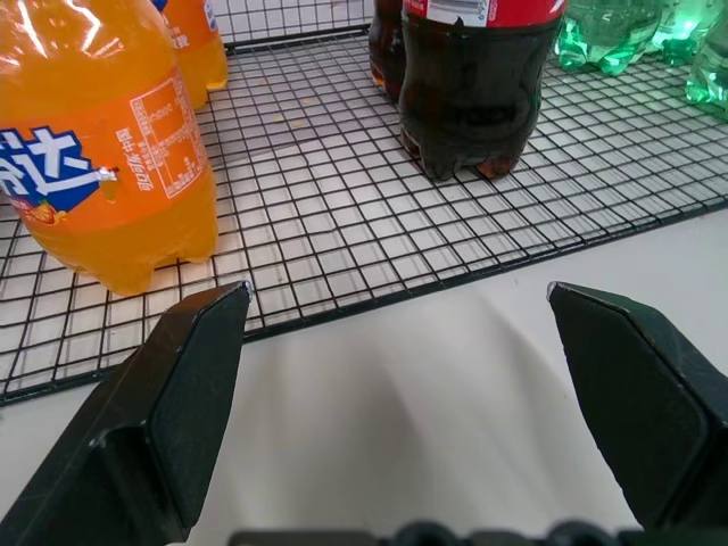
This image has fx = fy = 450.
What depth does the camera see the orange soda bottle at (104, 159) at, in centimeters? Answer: The orange soda bottle at (104, 159) sits about 13.9 cm away.
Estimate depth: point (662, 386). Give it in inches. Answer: Maybe 2.6 in.
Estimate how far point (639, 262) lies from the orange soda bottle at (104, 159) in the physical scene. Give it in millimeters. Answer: Close to 209 mm.
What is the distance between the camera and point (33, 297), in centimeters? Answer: Its depth is about 18.0 cm.
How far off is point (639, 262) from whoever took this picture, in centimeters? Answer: Close to 19.2 cm.
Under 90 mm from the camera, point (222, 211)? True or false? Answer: False
